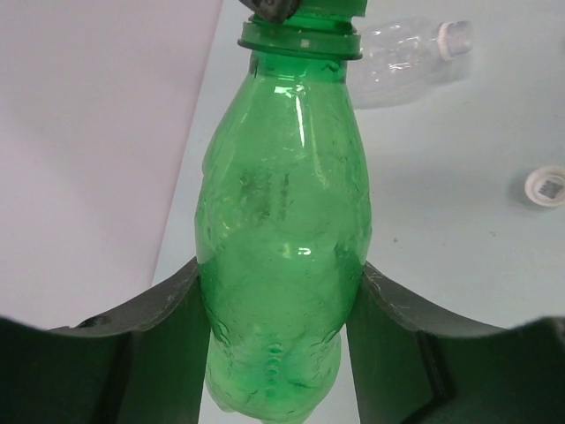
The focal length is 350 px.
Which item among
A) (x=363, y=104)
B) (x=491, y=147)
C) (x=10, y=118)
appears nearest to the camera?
(x=491, y=147)

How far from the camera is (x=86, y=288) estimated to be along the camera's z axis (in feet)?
1.882

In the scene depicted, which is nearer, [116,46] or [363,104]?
[363,104]

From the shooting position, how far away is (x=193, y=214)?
587mm

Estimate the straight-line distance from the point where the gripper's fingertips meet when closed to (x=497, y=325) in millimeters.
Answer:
219

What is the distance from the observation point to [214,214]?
9.6 centimetres

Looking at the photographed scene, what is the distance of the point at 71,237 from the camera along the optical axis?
1.794 feet

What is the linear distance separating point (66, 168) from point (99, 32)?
21.7 cm

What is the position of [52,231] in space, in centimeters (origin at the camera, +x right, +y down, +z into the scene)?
(-35.9, 2.7, 52.7)

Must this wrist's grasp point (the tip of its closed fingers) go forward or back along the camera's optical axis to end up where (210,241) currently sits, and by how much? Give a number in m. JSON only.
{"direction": "back", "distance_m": 0.049}

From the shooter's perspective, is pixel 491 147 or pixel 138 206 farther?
pixel 138 206

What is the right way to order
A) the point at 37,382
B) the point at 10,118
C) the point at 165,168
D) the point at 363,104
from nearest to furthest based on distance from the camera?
the point at 37,382
the point at 363,104
the point at 10,118
the point at 165,168

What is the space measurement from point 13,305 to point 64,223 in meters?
0.136

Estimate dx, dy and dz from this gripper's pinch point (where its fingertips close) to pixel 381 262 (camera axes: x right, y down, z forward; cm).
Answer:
(9.8, 3.1, 19.6)

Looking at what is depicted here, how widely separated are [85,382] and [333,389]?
34.8 centimetres

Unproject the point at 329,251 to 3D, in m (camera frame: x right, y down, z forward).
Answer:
(0.012, 0.010, 0.096)

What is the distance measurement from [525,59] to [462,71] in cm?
5.0

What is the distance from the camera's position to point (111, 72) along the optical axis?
0.551 m

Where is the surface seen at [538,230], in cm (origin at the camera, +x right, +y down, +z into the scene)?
(19.5, 1.3, 26.3)

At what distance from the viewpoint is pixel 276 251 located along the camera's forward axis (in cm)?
9.3

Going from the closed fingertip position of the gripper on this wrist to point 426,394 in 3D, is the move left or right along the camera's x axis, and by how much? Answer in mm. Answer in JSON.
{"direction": "right", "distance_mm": 28}

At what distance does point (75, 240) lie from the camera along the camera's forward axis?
0.552m

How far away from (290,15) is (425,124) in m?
0.298

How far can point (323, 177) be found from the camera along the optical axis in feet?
0.290

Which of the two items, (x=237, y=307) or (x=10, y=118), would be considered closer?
(x=237, y=307)

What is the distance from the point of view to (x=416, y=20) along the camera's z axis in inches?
12.46

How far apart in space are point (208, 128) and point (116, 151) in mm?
159
